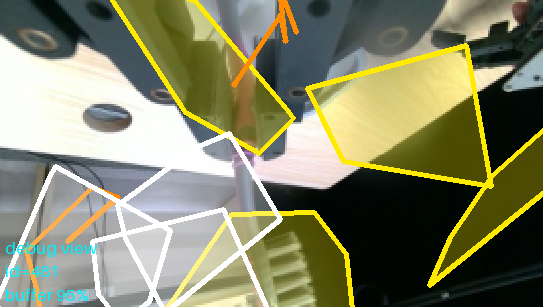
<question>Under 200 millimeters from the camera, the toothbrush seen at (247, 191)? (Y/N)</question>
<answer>Y</answer>
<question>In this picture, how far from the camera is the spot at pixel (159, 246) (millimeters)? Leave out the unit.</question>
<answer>1388</answer>
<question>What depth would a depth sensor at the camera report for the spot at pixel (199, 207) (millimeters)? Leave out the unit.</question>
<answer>2254</answer>
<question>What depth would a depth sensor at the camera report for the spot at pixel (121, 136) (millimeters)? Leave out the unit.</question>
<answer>354</answer>
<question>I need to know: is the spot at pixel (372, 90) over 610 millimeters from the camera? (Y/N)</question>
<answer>N</answer>
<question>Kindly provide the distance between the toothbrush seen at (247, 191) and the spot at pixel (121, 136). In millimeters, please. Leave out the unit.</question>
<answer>324</answer>
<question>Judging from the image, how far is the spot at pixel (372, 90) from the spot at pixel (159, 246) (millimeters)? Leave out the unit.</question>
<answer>1322</answer>
